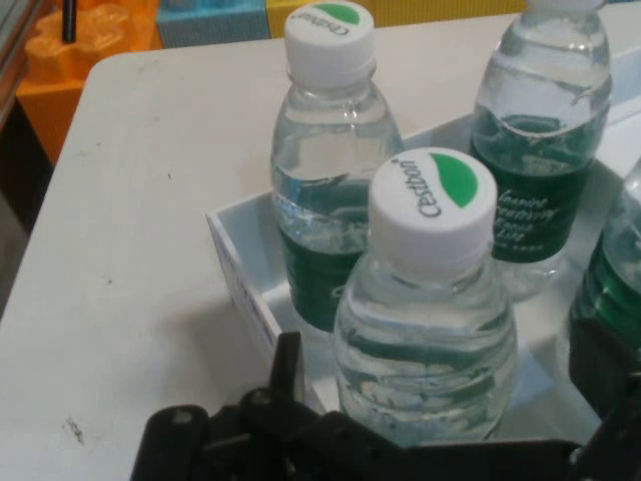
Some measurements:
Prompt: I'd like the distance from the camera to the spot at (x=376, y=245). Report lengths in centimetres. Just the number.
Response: 15.9

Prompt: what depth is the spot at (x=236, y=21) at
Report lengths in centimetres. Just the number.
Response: 83.3

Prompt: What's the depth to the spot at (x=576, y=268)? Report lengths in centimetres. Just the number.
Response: 36.5

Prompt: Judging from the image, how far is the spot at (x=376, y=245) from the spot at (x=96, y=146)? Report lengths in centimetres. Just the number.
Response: 37.9

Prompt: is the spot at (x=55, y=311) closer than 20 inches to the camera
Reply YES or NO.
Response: YES

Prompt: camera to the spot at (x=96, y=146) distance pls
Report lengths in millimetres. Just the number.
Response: 479

